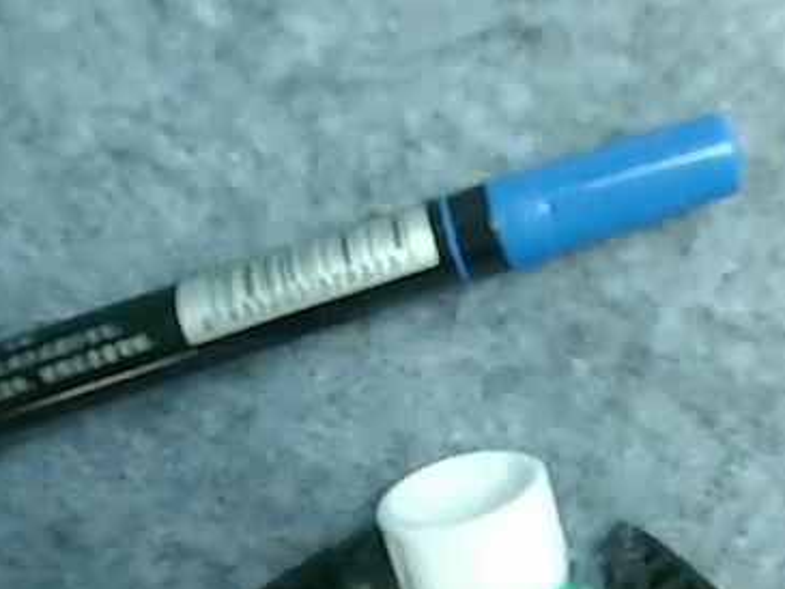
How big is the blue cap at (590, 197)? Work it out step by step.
True size: about 2.6 cm
Edges: (496, 228), (738, 150)
Size in pixels = sqrt((738 - 496)^2 + (228 - 150)^2) = 254 px
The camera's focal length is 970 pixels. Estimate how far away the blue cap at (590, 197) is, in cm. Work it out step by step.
Distance from the camera = focal length * true size / size in pixels = 970 * 2.6 / 254 = 9.9 cm
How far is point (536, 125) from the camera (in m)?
0.107
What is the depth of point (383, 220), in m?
0.105
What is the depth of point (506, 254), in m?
0.103
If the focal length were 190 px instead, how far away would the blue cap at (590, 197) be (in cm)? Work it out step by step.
Distance from the camera = focal length * true size / size in pixels = 190 * 2.6 / 254 = 1.9 cm
